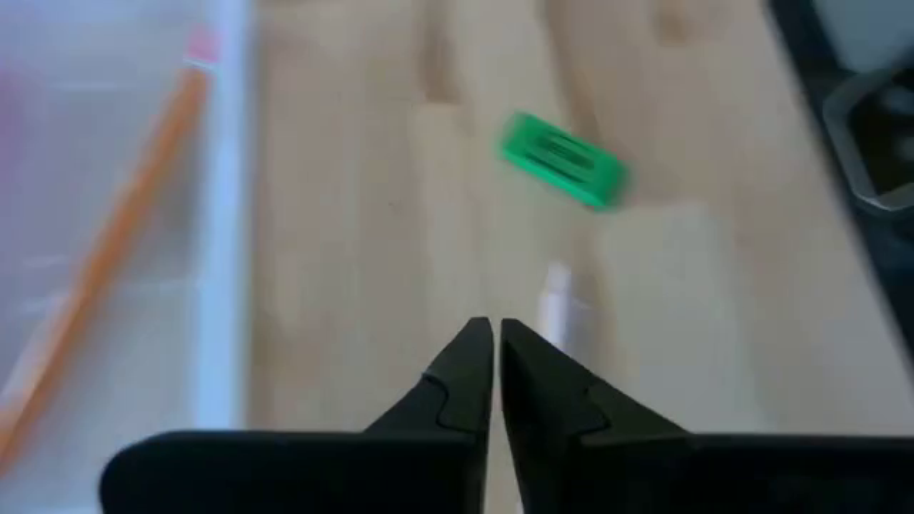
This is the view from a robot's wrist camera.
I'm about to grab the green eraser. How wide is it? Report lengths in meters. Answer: 0.020m
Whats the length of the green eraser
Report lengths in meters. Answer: 0.047m
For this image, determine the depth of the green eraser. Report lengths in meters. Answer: 0.165m
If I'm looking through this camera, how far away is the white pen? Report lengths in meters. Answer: 0.155m
